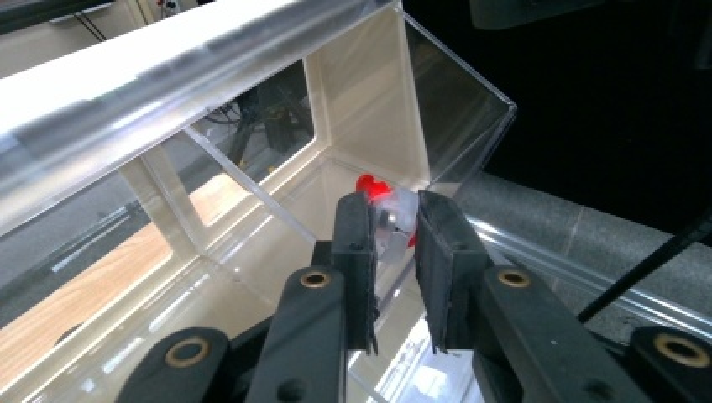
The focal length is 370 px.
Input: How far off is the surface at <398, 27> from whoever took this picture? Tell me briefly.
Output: The camera is 19.5 cm from the surface at <398, 27>.
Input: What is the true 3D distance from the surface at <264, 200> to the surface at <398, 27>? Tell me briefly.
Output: Best guess: 13.1 cm.
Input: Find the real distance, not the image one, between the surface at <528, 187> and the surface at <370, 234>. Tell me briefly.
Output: ~128.3 cm
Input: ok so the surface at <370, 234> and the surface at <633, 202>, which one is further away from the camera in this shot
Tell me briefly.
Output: The surface at <633, 202> is deeper.
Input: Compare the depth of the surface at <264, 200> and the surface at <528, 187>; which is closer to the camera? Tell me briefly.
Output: Pretty sure it's the surface at <264, 200>.
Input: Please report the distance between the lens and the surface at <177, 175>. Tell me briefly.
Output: It's 18.9 cm away.
